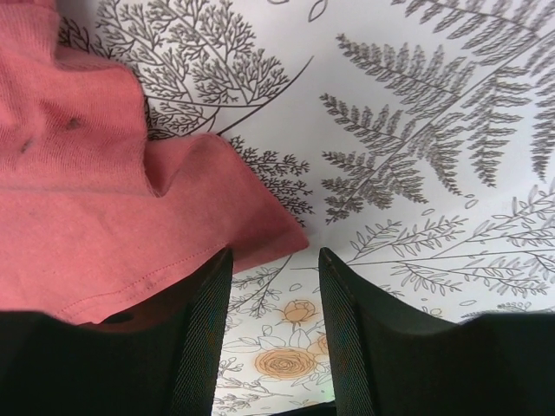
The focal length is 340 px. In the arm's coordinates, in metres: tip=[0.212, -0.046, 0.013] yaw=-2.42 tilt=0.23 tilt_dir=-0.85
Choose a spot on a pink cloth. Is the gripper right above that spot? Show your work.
Pink cloth: at (113, 214)
Going straight down, the gripper lands at: (274, 252)
Error right in the picture ≈ -0.066 m
Error up in the picture ≈ 0.021 m
Picture right, in the arm's axes = (cos(yaw), sin(yaw)) = (cos(-2.42), sin(-2.42)) = (-0.751, -0.661)
Picture up, in the arm's axes = (-sin(yaw), cos(yaw)) = (0.661, -0.751)
Move = error right × picture right + error up × picture up = -0.066 × (-0.751, -0.661) + 0.021 × (0.661, -0.751) = (0.063, 0.028) m
Target = tip + move = (0.212, -0.046) + (0.063, 0.028) = (0.275, -0.018) m
Distance to move = √(0.063² + 0.028²) = 0.069 m
Lined up (within 0.02 m)? 0.069 ≥ 0.02, so no
